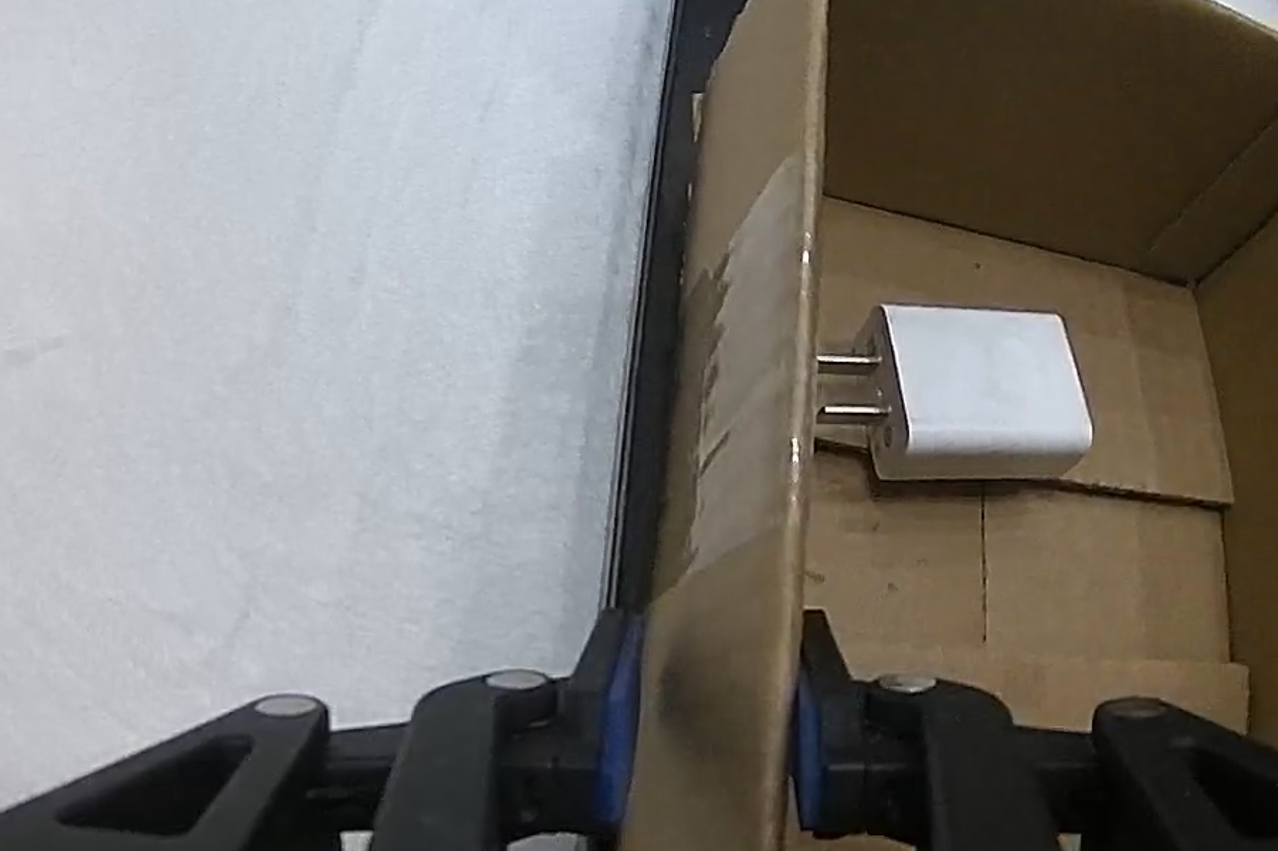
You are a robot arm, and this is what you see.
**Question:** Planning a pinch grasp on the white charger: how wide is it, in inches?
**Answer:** 2.0

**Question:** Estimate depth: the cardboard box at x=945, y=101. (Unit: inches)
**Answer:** 8.6

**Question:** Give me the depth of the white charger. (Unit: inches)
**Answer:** 8.5

